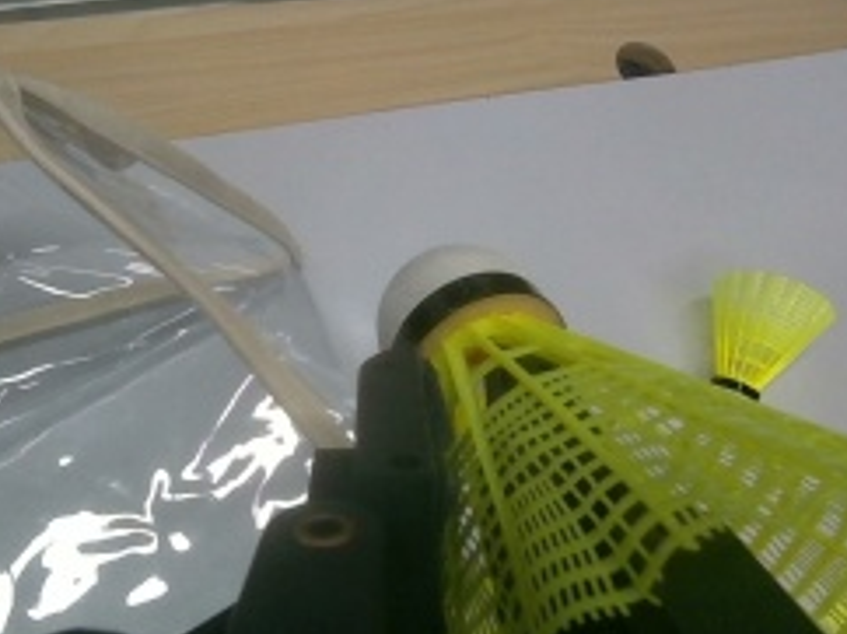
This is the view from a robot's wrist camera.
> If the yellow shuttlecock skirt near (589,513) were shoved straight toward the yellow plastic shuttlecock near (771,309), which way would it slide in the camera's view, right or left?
right
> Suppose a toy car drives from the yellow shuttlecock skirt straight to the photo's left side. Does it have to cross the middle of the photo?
yes
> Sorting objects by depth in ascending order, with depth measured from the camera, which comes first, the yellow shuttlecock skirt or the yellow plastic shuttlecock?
the yellow shuttlecock skirt
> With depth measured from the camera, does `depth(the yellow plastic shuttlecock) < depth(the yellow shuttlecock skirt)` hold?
no
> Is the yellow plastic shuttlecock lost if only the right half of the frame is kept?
no
